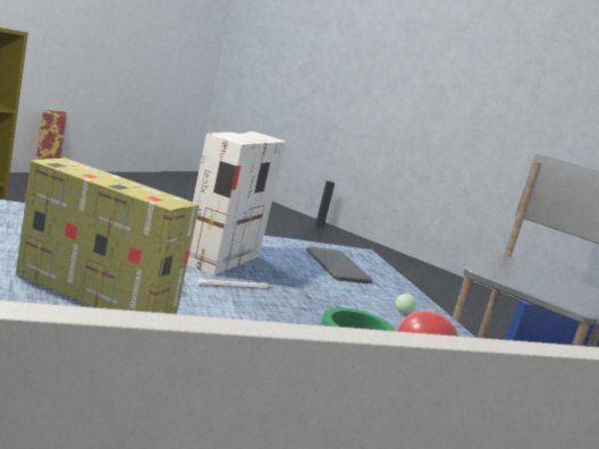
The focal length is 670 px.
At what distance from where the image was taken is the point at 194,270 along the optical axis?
1053 mm

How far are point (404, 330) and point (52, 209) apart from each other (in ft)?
1.52

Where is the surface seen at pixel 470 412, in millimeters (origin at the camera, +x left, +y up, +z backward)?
(-112, -123, -433)

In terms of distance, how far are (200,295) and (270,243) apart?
1.146 ft

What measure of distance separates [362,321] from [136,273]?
0.30 metres

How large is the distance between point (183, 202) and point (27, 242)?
21.1 centimetres

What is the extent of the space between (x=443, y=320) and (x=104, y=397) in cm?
58.4

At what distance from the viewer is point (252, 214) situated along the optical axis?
3.646 ft

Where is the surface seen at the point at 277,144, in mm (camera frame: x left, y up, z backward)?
(36, 131, -1115)

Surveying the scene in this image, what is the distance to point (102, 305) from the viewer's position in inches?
33.05

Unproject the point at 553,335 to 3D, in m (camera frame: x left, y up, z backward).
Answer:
(-1.055, -0.461, -2.740)

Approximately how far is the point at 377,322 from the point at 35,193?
46.0 centimetres

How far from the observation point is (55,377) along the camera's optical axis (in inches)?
13.38

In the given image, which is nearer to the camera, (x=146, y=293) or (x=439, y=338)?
(x=439, y=338)

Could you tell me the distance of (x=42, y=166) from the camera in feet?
2.77

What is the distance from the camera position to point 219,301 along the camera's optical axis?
3.136ft

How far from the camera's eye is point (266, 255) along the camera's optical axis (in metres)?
1.21

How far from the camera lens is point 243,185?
104.6 centimetres

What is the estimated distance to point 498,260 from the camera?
235.3cm
